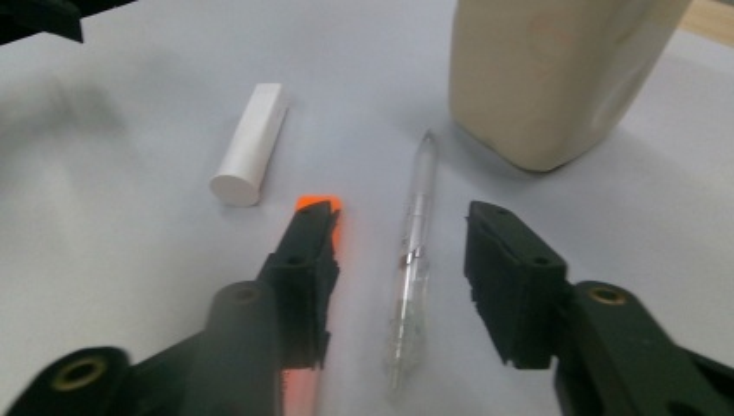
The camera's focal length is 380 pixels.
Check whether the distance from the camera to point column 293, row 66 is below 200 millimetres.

Nope

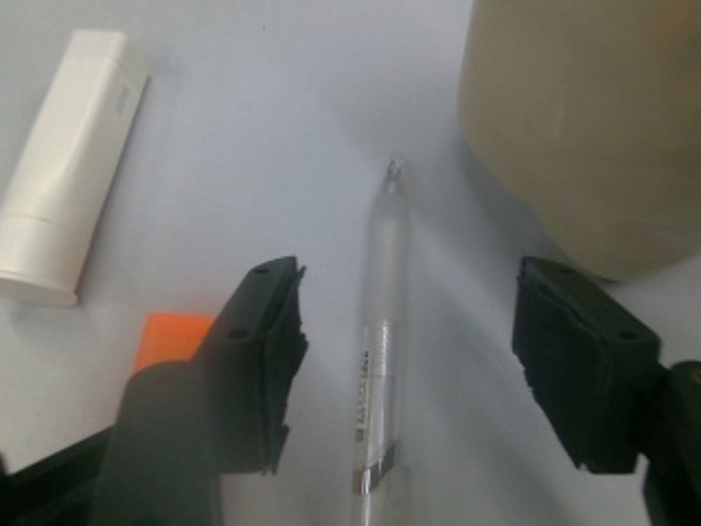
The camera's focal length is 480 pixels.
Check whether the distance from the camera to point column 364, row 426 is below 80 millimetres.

Nope

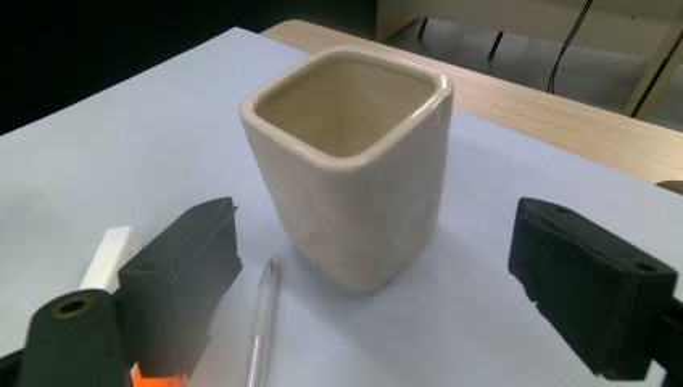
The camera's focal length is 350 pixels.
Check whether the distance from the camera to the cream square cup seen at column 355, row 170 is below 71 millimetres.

Nope

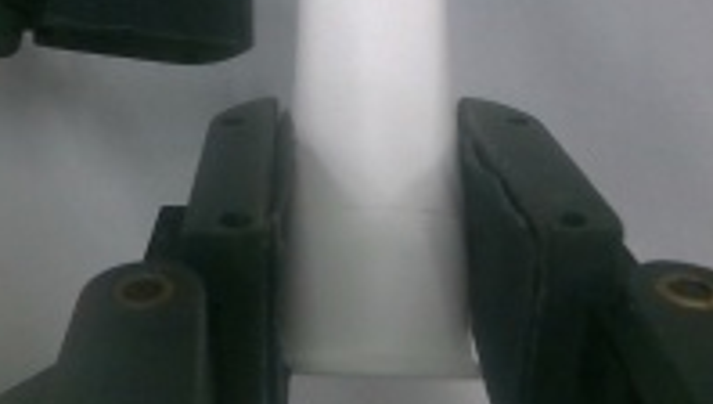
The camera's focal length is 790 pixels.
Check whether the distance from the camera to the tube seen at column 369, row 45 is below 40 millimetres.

Nope

